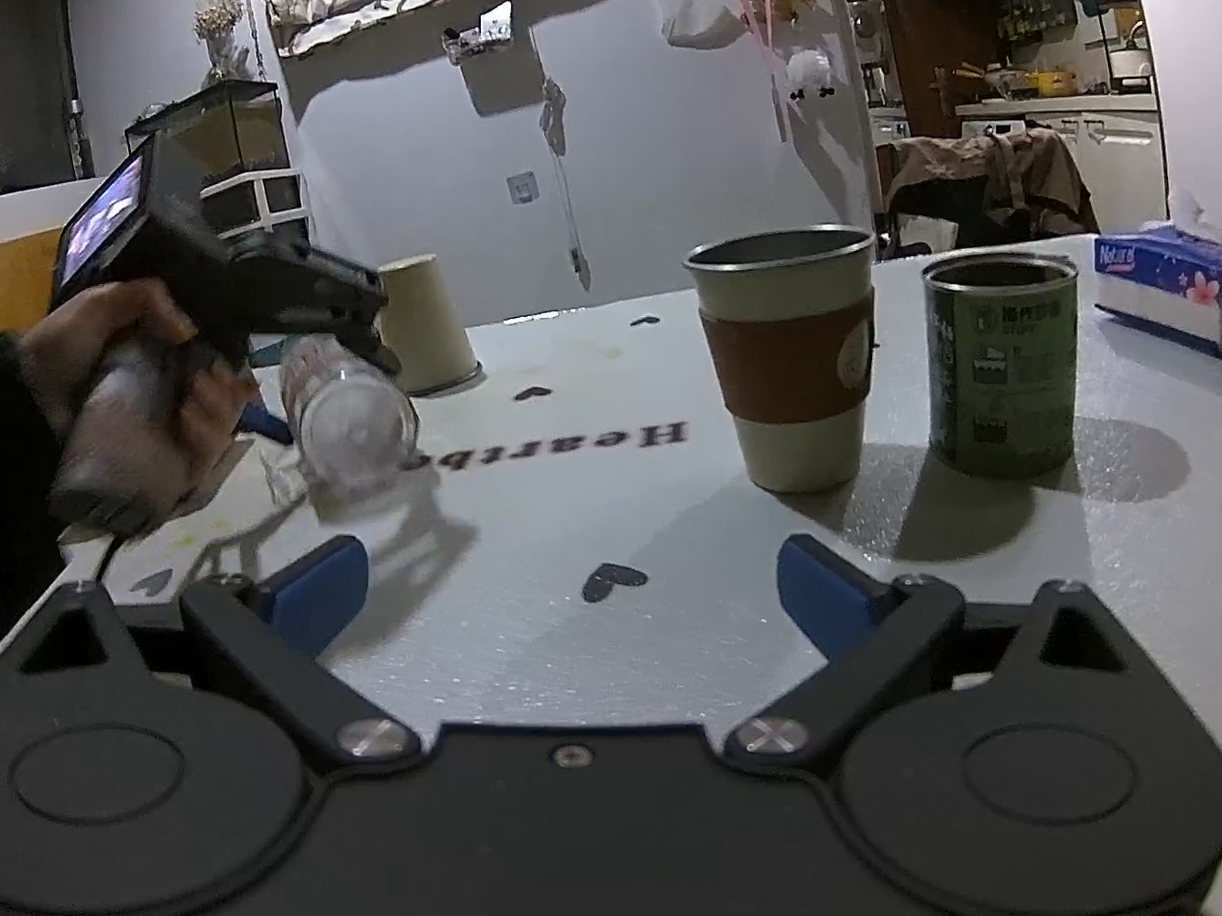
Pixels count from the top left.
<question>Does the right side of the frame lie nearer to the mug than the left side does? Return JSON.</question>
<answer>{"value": "no"}</answer>
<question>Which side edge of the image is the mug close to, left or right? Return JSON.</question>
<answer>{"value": "left"}</answer>
